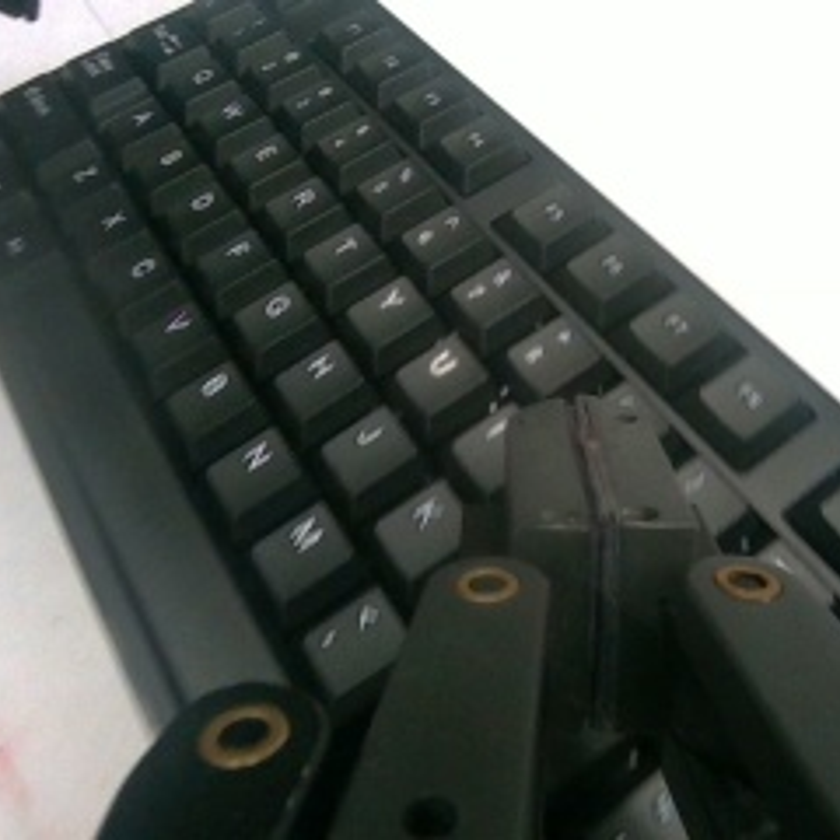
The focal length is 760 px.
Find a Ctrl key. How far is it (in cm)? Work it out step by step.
Location: (351, 645)
Endpoints: (318, 680), (399, 626)
Apparent size = √((399 - 318)² + (680 - 626)²) = 97 px
Actual size ≈ 1.5 cm
Depth = focal length × actual size / apparent size = 760 × 1.5 / 97 = 11.8 cm
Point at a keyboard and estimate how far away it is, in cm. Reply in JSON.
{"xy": [295, 267], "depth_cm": 16.4}
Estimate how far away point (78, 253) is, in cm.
17.1
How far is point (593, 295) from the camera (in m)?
0.150
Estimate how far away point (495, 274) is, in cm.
15.3
